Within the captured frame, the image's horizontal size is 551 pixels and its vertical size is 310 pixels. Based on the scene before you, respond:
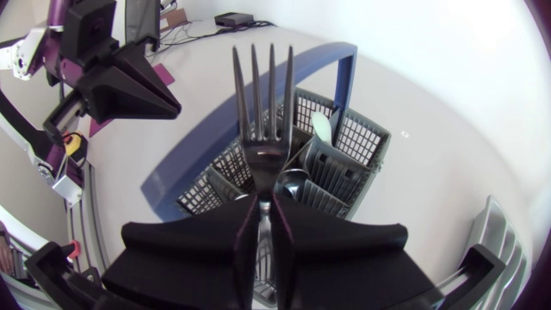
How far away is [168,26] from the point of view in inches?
62.83

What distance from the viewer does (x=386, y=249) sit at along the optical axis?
0.04 m

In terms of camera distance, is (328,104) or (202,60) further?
(202,60)

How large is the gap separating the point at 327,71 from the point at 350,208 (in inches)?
18.01

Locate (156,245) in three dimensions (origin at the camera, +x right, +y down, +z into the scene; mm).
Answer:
(-27, 25, 38)

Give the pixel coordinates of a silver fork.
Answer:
(263, 142)

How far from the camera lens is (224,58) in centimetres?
62.5

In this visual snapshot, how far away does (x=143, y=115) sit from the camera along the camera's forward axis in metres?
0.14

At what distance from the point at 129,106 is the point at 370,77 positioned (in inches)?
22.65

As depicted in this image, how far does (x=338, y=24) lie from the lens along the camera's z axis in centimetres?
59.4

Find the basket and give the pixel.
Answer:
(344, 150)

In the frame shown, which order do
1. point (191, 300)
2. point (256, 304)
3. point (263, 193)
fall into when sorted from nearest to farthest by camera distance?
point (191, 300) < point (263, 193) < point (256, 304)

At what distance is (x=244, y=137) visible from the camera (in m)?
0.08

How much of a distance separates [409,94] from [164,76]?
2.574 ft

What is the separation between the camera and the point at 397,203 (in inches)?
10.16

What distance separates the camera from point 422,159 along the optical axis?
304 mm

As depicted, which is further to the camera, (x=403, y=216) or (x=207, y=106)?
(x=207, y=106)

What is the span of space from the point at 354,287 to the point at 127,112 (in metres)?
0.19

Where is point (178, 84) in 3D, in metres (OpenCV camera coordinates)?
(-0.271, -0.184, 0.534)
